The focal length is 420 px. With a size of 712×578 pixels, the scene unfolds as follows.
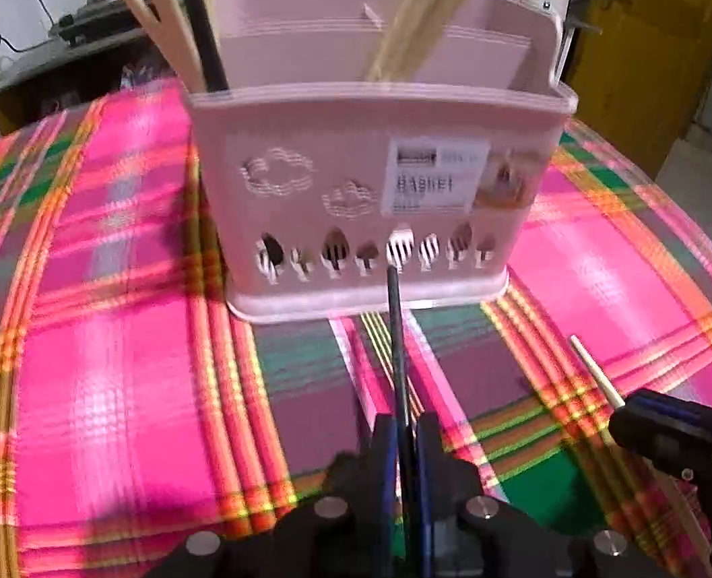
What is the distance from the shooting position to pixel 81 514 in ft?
0.41

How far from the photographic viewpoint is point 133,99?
0.38 metres

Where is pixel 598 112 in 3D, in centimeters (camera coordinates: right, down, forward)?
(89.6, -69.6, 128.2)

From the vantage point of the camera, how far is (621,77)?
3.846 feet

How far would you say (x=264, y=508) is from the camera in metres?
0.14

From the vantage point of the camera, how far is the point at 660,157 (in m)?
1.59

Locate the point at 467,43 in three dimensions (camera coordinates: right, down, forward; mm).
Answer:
(44, -105, 149)

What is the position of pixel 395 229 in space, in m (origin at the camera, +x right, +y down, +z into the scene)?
(0.016, -0.024, 0.168)

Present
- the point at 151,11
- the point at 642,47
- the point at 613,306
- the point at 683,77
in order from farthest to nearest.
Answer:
the point at 683,77
the point at 642,47
the point at 613,306
the point at 151,11

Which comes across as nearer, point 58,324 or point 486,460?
point 486,460

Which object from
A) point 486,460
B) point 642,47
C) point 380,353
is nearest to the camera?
point 486,460

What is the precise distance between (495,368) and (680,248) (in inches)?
8.33

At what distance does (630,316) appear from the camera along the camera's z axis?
0.661ft

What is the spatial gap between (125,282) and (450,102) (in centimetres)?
18.7

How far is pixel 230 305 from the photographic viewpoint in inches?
7.72

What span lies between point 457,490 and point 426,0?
13.1cm

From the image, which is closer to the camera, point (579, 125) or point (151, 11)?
point (151, 11)

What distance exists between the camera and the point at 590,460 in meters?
0.15

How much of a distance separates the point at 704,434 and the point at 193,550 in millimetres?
150

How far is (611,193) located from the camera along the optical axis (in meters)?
0.29

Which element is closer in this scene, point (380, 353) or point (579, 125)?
point (380, 353)

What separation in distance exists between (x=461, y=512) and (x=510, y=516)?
0.033 ft

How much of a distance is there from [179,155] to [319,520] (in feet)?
0.97
